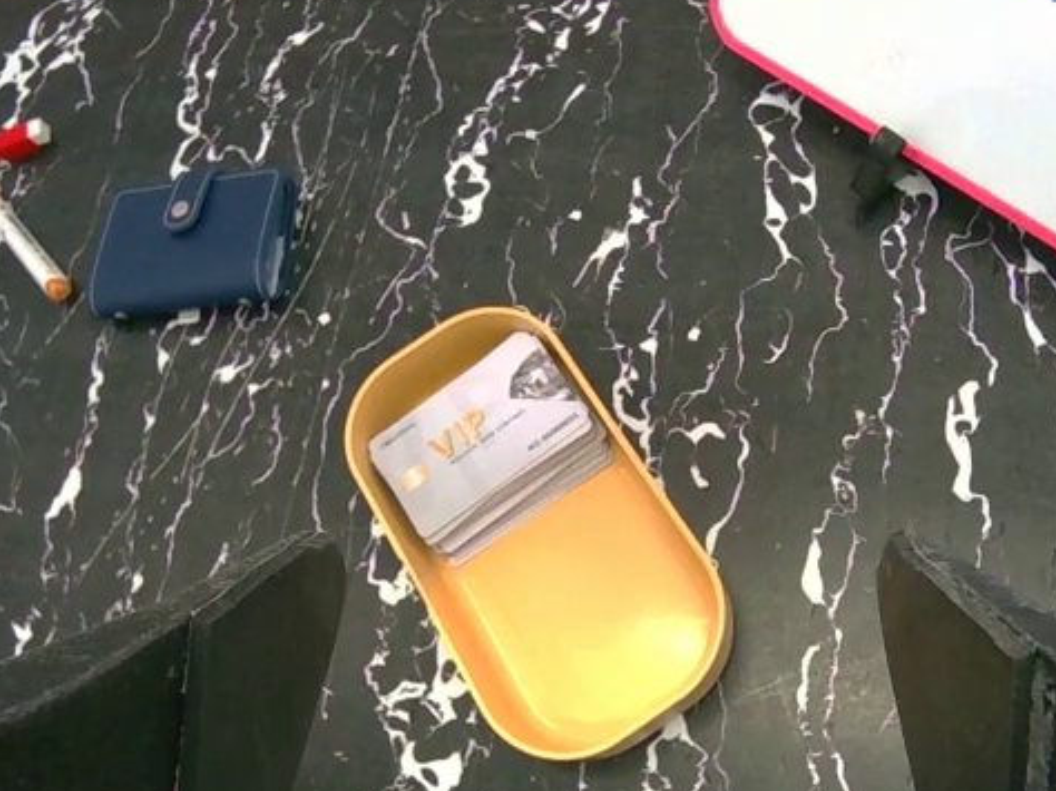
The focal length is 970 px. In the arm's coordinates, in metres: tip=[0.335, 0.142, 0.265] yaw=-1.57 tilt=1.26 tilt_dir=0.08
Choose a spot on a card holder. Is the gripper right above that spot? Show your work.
Card holder: at (197, 235)
Spot straight below the gripper: (774, 715)
Error right in the image ~ -0.279 m
Error up in the image ~ 0.243 m
Image right, in the arm's axes = (cos(yaw), sin(yaw)) = (cos(-1.57), sin(-1.57)) = (0.001, -1.000)
Image up, in the arm's axes = (-sin(yaw), cos(yaw)) = (1.000, 0.001)
Move = error right * image right + error up * image up = -0.279 * (0.001, -1.000) + 0.243 * (1.000, 0.001) = (0.243, 0.279) m
Target = tip + move = (0.335, 0.142) + (0.243, 0.279) = (0.578, 0.421) m
Distance to move = sqrt(0.243**2 + 0.279**2) = 0.370 m
Lined up (within 0.02 m)? 0.370 >= 0.02, so no
